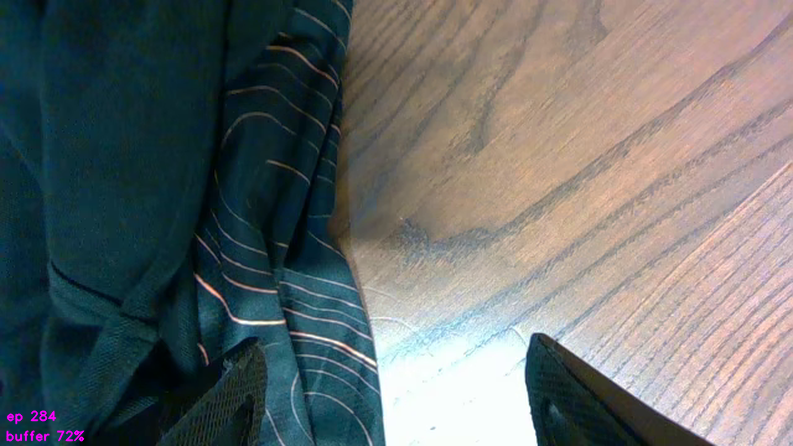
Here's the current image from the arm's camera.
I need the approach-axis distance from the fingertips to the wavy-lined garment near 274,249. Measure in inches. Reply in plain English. Approximately 3.0 inches.
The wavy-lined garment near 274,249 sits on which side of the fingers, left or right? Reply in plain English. left
